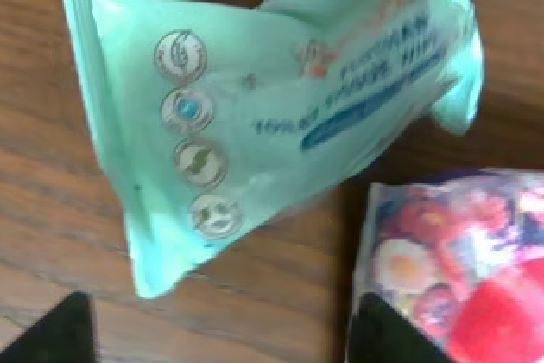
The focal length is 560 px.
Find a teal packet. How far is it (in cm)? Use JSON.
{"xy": [251, 104], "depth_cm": 14.4}
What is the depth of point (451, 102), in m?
0.158
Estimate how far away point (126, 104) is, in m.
0.146
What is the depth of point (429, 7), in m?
0.141
